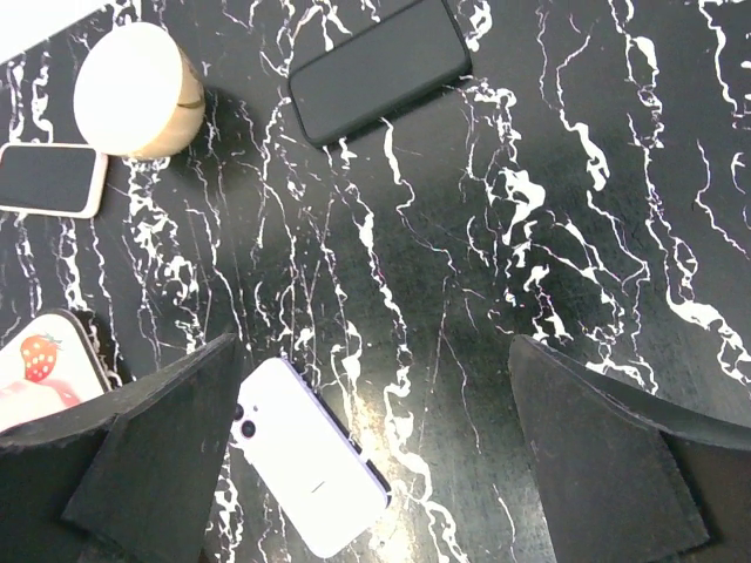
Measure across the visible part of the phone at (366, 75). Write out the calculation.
Physical size ≈ 14.9 cm
Opposite edges: (296, 112), (457, 28)
Apparent size = √((457 − 296)² + (112 − 28)²) = 182 px
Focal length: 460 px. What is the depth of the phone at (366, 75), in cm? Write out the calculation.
Depth = focal length × physical size ÷ apparent size = 460 × 14.9 ÷ 182 = 37.7 cm
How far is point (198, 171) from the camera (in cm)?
43.6
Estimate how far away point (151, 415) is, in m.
0.090
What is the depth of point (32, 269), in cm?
49.2
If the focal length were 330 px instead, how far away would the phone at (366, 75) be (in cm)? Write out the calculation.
Depth = focal length × physical size ÷ apparent size = 330 × 14.9 ÷ 182 = 27.0 cm
